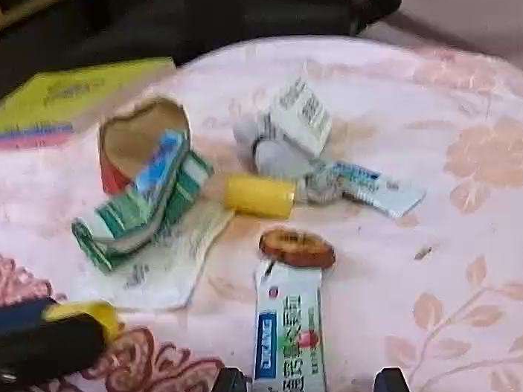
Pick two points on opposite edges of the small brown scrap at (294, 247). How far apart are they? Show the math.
Physical size: about 2.9 cm
Endpoints: (259, 243), (335, 253)
Size in pixels = sqrt((335 - 259)^2 + (253 - 243)^2) = 77 px
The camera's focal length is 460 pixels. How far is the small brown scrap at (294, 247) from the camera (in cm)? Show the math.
Distance = focal length * physical size / size in pixels = 460 * 2.9 / 77 = 17.3 cm
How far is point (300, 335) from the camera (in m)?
0.14
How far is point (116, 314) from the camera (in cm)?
16.3
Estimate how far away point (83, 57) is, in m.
0.55
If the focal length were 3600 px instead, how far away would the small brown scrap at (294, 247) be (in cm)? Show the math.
Distance = focal length * physical size / size in pixels = 3600 * 2.9 / 77 = 135.6 cm
